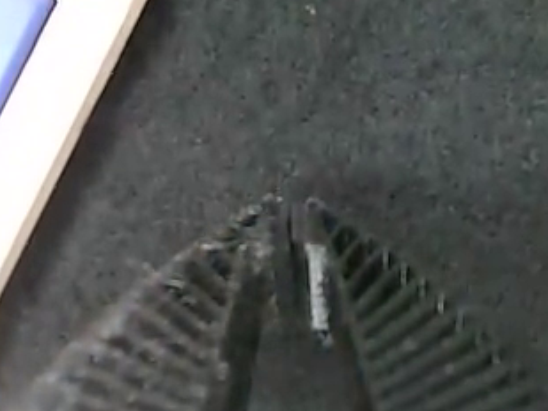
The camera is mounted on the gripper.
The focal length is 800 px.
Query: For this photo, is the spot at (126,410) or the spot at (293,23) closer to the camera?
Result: the spot at (126,410)
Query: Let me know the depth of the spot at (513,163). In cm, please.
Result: 13.0 cm
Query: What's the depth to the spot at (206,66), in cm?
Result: 12.9 cm
